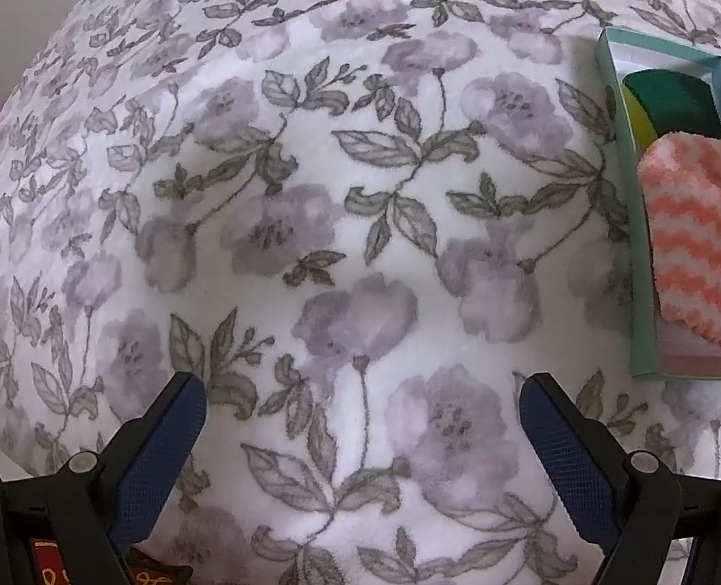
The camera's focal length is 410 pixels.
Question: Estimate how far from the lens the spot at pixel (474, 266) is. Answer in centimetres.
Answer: 20.7 cm

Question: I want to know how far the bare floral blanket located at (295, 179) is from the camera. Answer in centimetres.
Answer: 24.3 cm

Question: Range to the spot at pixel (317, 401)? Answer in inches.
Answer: 8.0 in

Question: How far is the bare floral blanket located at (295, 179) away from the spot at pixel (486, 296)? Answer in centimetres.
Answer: 13.2 cm

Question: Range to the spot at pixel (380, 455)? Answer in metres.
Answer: 0.190 m

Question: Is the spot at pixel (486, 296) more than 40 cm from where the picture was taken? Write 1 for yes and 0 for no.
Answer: 0

